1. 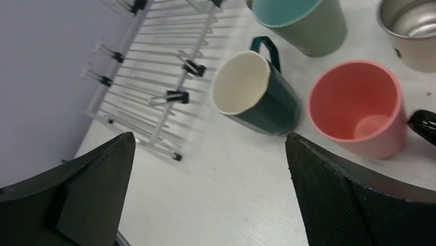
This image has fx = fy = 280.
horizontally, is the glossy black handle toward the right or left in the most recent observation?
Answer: right
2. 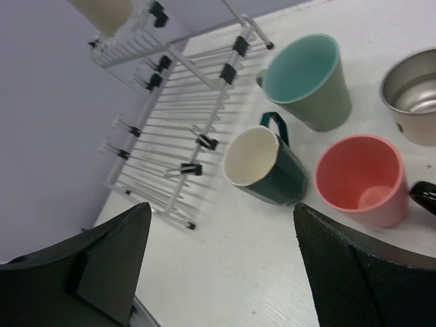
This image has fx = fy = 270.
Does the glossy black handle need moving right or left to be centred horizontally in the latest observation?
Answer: left
